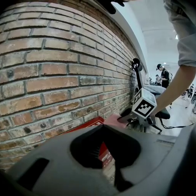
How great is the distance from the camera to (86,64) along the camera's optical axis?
0.29 m

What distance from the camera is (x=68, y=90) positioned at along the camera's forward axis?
26.3cm

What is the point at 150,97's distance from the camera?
0.516 ft

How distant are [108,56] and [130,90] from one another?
71.2cm

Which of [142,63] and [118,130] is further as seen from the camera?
[142,63]

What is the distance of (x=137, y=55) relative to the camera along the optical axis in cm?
95.2

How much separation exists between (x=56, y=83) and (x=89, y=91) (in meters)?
0.18

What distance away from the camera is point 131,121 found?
0.743ft

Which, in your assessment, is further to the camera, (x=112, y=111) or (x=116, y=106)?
(x=116, y=106)

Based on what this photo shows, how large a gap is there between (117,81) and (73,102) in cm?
45.5

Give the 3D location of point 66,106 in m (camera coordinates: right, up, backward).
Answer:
(-0.156, -0.041, -0.270)

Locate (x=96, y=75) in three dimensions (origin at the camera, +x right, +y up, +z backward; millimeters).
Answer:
(-9, 145, -357)

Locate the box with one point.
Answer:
(93,124)

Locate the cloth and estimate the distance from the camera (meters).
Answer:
[112, 120], 0.297 meters

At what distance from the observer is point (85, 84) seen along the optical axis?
0.32 meters

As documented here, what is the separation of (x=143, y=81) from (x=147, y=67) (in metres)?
0.62

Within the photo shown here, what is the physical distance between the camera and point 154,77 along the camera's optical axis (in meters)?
2.39

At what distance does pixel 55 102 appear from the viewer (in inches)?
9.04

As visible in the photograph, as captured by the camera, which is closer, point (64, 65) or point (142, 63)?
point (64, 65)
